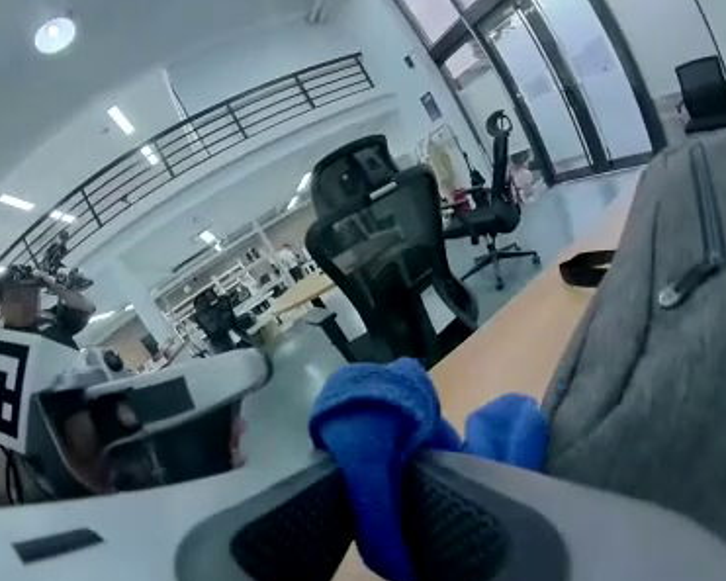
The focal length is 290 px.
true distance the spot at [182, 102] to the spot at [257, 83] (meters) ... 1.3
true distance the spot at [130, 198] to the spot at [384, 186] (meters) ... 5.1
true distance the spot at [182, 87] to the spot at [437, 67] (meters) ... 4.2
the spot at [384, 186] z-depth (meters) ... 0.8
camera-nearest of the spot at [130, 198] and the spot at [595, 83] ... spot at [595, 83]
